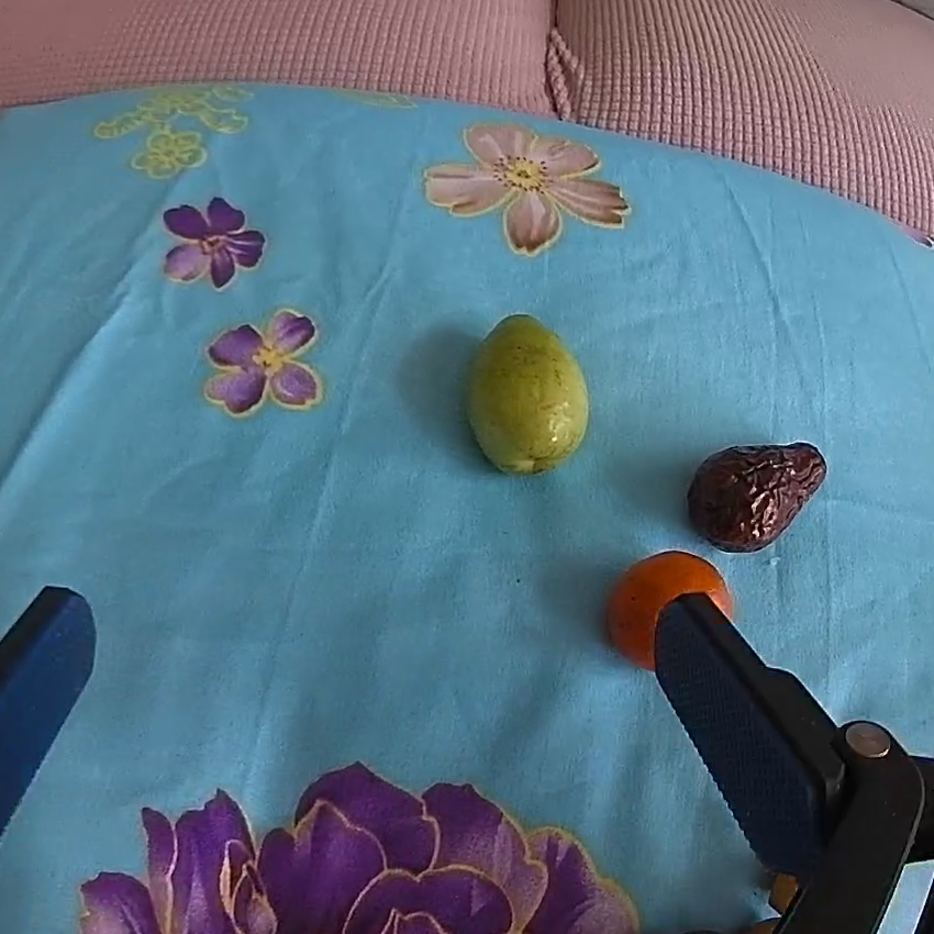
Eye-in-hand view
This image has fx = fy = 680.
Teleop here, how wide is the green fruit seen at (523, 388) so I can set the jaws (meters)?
0.039 meters
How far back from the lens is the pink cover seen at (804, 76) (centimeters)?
35.2 centimeters
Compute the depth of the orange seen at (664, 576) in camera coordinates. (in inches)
6.8 inches
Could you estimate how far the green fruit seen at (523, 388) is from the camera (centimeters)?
19.8 centimeters
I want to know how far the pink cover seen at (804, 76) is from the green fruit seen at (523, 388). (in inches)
14.4 inches
